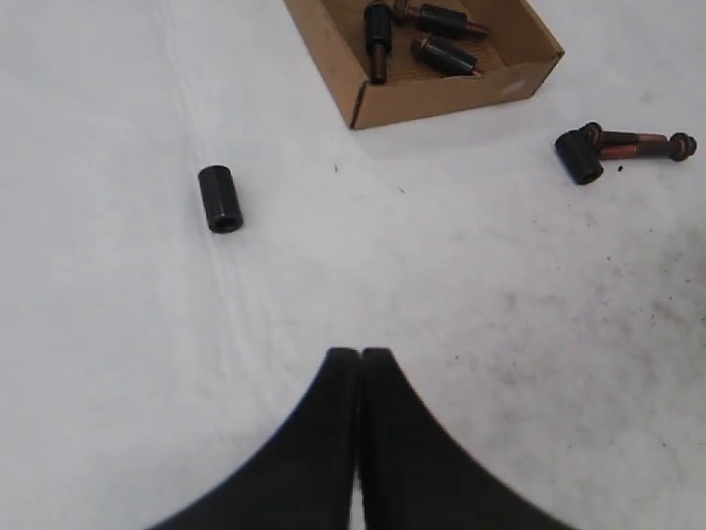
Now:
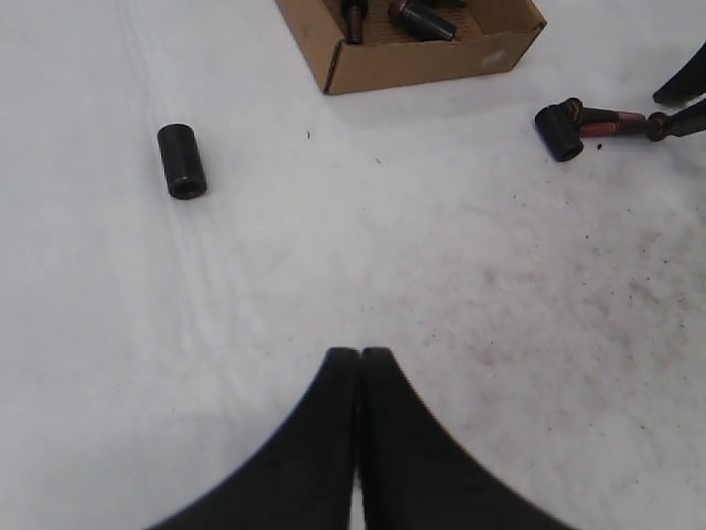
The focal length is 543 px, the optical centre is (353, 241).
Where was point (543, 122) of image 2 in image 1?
[563, 147]
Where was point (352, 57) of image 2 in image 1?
[376, 96]
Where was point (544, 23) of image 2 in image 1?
[562, 53]
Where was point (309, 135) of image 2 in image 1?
[336, 168]
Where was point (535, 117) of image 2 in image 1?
[555, 143]
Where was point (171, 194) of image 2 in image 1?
[210, 229]
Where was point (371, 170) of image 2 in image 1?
[395, 200]
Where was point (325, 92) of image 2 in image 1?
[352, 127]
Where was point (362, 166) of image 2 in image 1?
[386, 196]
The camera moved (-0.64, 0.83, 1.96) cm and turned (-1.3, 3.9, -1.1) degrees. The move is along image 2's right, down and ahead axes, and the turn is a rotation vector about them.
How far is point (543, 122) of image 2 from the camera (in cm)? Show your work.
In image 1: (563, 147)
Lens distortion: small
With the camera's turn undone = (563, 147) rotated by (1.3, -3.9, 1.1) degrees = (524, 140)
Disparity in x = 524 - 543 = -19 px
Pixels from centre = 524 - 353 = 171 px
Depth = (focal length * move right - pixels from centre * move ahead) / disparity = (543 * (-0.64) - 171 * 1.96) / (-19) = (-347.52 - 335.16) / (-19) = -682.68 / (-19) = 35.9 cm
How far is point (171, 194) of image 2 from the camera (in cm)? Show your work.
In image 1: (210, 229)
Lens distortion: small
With the camera's turn undone = (210, 229) rotated by (1.3, -3.9, 1.1) degrees = (170, 213)
Disparity in y = 213 - 194 = 19 px
Pixels from centre = 213 - 241 = -28 px
Depth = (focal length * move down - pixels from centre * move ahead) / disparity = (543 * 0.83 - (-28) * 1.96) / 19 = (450.69 - (-54.88)) / 19 = 505.57 / 19 = 26.6 cm
